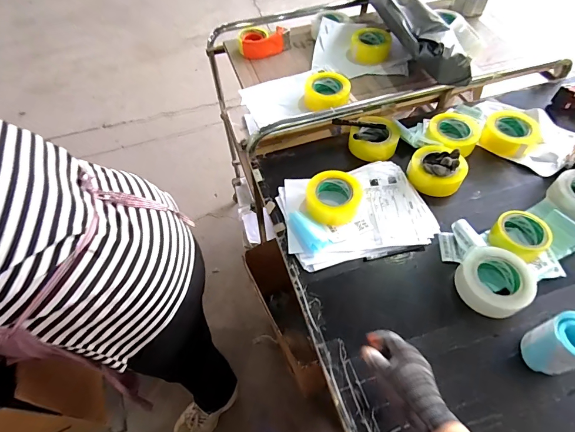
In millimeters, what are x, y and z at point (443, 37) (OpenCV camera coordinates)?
(381, -436, 833)

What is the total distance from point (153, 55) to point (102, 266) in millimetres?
2466

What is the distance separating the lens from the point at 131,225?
0.622 meters

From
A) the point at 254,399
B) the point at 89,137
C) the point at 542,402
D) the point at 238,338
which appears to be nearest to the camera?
the point at 542,402

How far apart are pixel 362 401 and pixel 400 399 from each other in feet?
0.496

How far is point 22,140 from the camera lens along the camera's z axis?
1.818 feet

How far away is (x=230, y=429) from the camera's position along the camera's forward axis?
1262 millimetres

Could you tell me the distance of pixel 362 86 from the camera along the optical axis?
0.961m

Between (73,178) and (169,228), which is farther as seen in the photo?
(169,228)

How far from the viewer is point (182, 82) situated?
220.6cm

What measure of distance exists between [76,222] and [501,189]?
2.837 ft

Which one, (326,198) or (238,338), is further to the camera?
(238,338)

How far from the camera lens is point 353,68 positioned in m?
0.996

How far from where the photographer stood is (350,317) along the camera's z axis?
2.111ft

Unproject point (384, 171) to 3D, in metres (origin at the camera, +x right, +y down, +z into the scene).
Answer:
(0.232, -0.106, 0.814)

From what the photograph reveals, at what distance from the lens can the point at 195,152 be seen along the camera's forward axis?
1928mm

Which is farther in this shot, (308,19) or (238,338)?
(238,338)

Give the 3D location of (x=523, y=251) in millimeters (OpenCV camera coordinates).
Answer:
(463, 70, 668)

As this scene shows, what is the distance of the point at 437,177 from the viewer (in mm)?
748

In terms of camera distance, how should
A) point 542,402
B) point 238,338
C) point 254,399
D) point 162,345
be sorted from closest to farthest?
point 542,402, point 162,345, point 254,399, point 238,338

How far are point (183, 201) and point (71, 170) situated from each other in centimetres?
124.2

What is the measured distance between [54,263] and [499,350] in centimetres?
74.4

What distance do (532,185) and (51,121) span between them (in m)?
2.516
